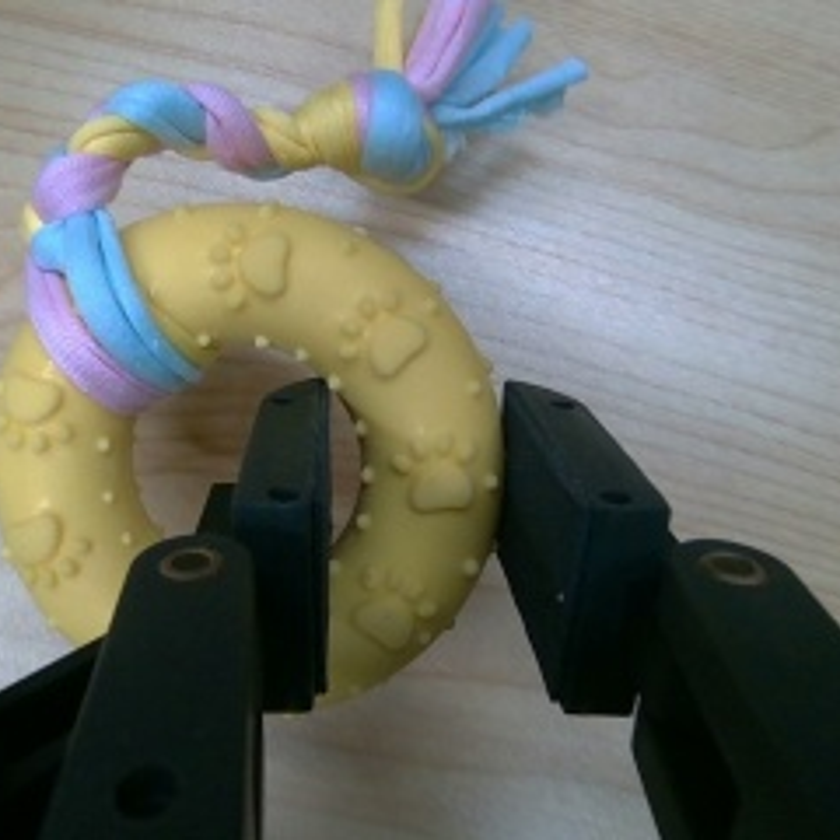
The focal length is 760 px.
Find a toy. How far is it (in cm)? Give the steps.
Pixel: (232, 274)
Endpoints: (27, 276), (484, 366)
Apparent span = sqrt((484 - 27)**2 + (366 - 276)**2) = 466 px
Actual span ~ 5.6 cm
Depth = focal length * actual span / apparent span = 760 * 5.6 / 466 = 9.1 cm
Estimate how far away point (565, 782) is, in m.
0.131
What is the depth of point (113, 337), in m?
0.088
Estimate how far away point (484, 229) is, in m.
0.140
